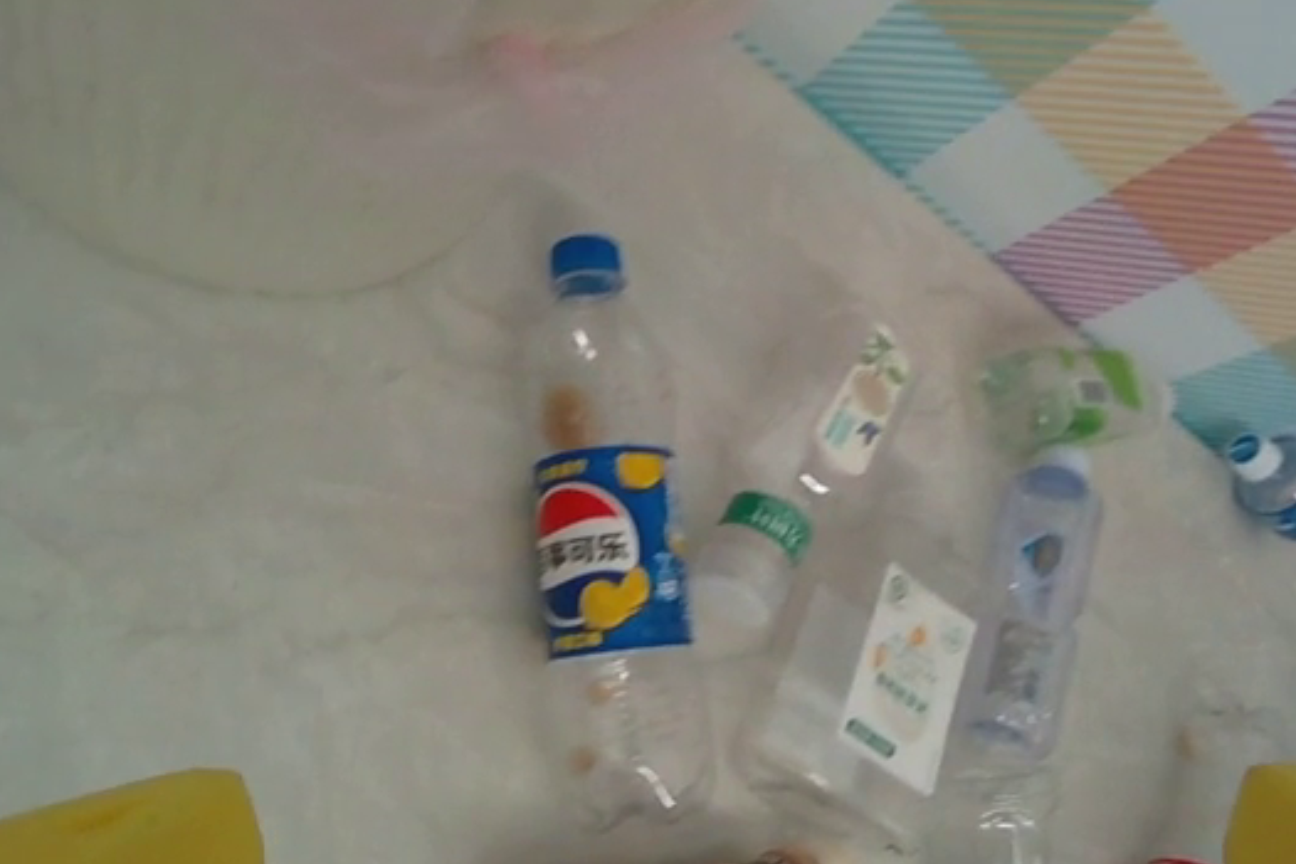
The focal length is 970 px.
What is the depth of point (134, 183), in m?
0.289
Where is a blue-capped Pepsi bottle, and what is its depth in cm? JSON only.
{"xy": [606, 598], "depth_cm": 35.4}
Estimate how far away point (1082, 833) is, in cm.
54.7
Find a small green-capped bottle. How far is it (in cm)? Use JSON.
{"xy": [749, 561], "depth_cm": 40.8}
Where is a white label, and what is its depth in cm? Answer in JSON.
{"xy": [884, 685], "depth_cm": 42.4}
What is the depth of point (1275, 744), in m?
0.680
